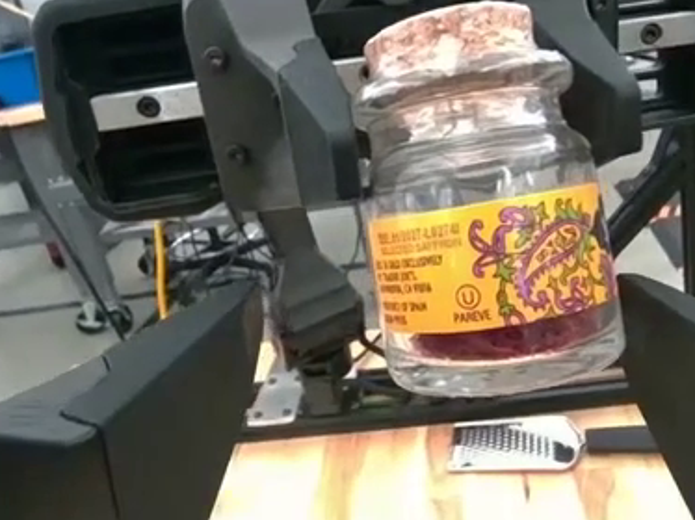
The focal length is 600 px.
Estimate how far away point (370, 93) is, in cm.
9.8
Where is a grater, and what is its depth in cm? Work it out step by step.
Position in the image: (515, 448)
Endpoints: (450, 444), (586, 444)
Apparent span = 586 - 450 = 136 px
True span ~ 11.8 cm
Distance = focal length * true span / apparent span = 600 * 11.8 / 136 = 52.1 cm
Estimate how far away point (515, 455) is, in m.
0.516
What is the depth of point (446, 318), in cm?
9.2
